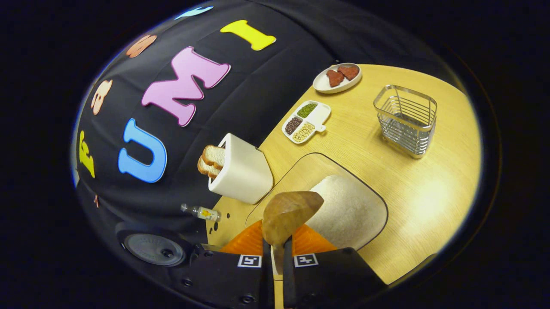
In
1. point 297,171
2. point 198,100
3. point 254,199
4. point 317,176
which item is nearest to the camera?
point 317,176

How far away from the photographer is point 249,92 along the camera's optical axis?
0.557m

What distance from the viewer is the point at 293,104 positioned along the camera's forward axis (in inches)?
26.25

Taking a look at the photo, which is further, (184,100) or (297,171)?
(184,100)

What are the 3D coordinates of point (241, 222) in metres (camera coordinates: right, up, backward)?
(-0.120, -0.253, -0.424)

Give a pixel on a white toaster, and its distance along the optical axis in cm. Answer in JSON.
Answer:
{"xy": [245, 176], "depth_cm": 33.9}

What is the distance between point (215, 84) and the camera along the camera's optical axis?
48.2cm

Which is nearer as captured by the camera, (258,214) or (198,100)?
(258,214)

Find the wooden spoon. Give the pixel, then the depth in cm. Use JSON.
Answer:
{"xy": [288, 214], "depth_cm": 8.6}

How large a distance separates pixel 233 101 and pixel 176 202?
664 mm

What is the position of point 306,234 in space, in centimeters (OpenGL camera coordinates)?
(2.6, -7.4, -10.0)

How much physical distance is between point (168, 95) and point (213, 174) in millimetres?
468

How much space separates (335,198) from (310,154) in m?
0.157

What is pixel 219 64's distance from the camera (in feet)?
1.446

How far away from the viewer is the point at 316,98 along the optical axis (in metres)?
0.445

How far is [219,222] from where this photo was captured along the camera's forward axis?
1.731ft

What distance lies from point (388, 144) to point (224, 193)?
0.418 m

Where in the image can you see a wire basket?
(406,120)

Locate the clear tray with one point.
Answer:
[378, 201]

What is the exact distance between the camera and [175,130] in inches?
18.90

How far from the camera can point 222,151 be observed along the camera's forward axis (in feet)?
1.257
